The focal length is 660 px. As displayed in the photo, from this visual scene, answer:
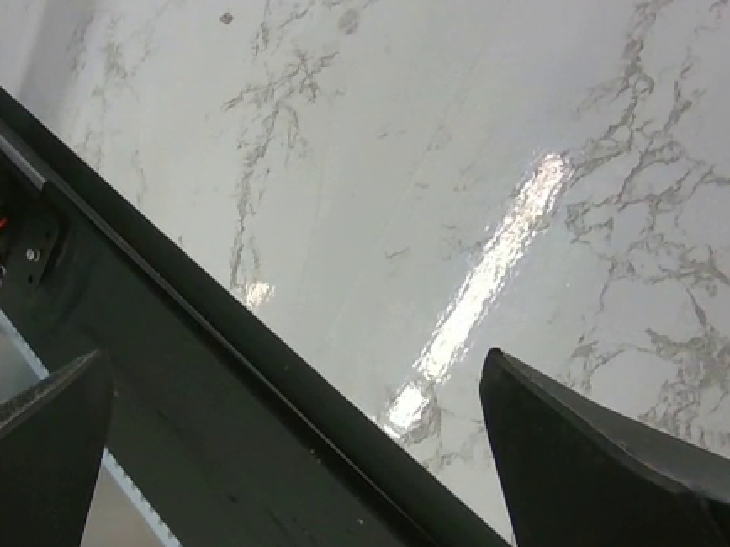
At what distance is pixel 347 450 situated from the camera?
0.351 meters

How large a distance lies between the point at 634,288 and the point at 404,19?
0.172 m

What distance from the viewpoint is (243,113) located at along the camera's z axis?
0.390 m

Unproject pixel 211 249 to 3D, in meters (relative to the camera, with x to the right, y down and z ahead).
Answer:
(-0.096, -0.015, 0.402)

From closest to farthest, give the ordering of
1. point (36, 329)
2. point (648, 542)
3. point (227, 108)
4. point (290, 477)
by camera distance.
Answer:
point (648, 542) → point (290, 477) → point (227, 108) → point (36, 329)

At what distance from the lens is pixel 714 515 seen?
70mm

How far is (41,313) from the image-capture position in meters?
0.485

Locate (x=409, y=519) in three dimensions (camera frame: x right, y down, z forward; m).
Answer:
(0.022, 0.123, 0.331)

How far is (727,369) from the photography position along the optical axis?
259 mm

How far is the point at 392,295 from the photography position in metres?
0.335

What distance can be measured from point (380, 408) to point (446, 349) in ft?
0.157

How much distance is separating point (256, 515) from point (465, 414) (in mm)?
142

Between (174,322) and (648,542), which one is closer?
(648,542)

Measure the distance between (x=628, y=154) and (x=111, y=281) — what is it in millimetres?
334

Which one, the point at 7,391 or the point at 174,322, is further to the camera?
the point at 7,391

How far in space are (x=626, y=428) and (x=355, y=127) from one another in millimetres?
270

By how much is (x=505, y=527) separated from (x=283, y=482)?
125 millimetres

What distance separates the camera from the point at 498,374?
5.53 inches

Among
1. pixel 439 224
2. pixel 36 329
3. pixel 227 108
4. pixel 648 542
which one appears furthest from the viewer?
pixel 36 329

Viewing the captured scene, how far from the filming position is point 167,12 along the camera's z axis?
0.428m

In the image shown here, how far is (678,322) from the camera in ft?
0.881

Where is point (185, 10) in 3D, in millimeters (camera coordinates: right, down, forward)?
(-117, -171, 420)

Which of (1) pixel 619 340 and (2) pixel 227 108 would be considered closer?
(1) pixel 619 340
